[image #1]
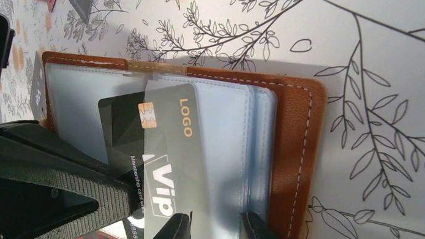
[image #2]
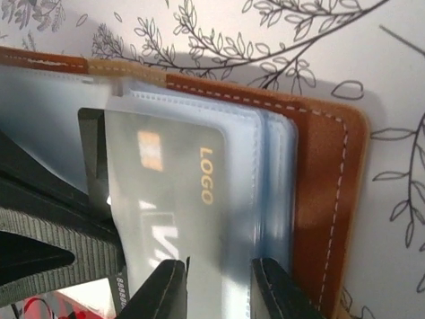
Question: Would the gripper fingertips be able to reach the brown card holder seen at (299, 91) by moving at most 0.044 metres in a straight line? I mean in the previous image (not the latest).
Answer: No

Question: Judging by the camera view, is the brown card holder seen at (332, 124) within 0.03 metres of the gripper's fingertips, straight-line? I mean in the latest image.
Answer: No

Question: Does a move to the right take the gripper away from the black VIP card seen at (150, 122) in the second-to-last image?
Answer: Yes

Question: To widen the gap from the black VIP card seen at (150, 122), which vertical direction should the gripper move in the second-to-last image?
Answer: down

